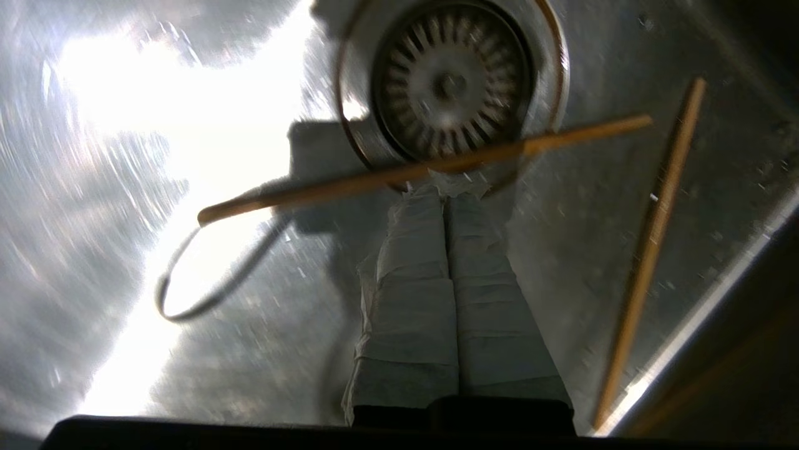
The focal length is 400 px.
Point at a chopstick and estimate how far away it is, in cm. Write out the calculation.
Position in the image: (326, 191)
Edge pixels: (198, 216), (651, 123)
Span in the image = sqrt((651 - 198)^2 + (216 - 123)^2) = 462 px
Actual span ≈ 25.7 cm
Depth = focal length * actual span / span in the image = 400 * 25.7 / 462 = 22.3 cm
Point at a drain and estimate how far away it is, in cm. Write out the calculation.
Position in the image: (450, 82)
Edge pixels: (372, 89), (530, 67)
Span in the image = sqrt((530 - 372)^2 + (89 - 67)^2) = 160 px
Actual span ≈ 8.6 cm
Depth = focal length * actual span / span in the image = 400 * 8.6 / 160 = 21.5 cm
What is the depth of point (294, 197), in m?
0.206
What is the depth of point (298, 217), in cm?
20.9
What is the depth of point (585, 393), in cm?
27.6
